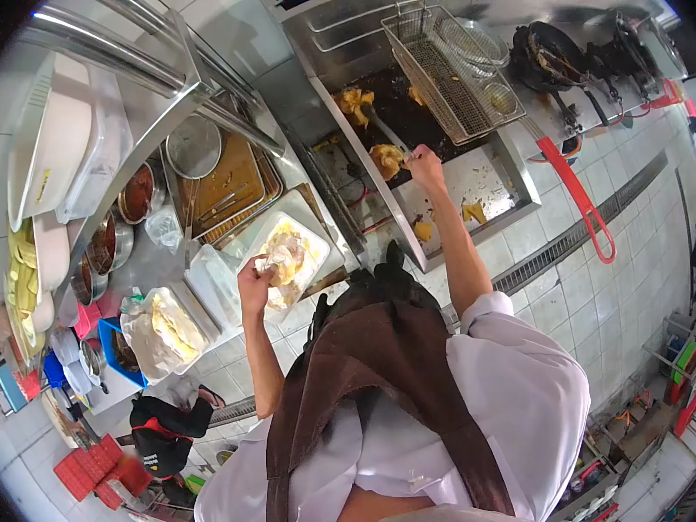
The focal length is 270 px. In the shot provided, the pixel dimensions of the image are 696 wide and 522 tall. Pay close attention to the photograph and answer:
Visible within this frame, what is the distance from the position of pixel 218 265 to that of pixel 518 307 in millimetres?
1729

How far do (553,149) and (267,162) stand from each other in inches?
25.64

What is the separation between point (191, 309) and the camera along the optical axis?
2.373 feet

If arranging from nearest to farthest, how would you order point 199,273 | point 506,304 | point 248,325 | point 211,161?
1. point 506,304
2. point 248,325
3. point 211,161
4. point 199,273

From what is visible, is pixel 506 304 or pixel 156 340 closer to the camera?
pixel 506 304

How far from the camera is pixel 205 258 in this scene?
694mm

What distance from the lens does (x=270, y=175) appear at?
659 millimetres

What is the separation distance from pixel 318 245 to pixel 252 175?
257 mm

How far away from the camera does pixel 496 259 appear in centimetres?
152.0

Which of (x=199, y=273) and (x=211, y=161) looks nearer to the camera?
(x=211, y=161)

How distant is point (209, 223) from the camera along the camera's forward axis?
678 millimetres

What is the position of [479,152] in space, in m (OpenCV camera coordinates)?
(0.383, -0.324, 0.677)

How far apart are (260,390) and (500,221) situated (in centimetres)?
73.2

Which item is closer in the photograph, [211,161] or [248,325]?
[248,325]

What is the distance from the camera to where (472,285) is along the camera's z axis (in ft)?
1.43

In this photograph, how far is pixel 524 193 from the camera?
618mm

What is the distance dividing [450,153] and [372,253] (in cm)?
92.5

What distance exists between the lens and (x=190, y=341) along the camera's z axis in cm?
64.2

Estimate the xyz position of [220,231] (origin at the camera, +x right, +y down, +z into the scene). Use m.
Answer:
(-0.361, -0.085, 0.694)

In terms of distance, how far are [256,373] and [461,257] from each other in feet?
1.44

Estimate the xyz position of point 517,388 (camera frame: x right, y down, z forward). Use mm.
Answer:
(136, 101, 166)

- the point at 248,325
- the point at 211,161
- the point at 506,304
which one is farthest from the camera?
the point at 211,161

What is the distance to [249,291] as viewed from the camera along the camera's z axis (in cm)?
49.4
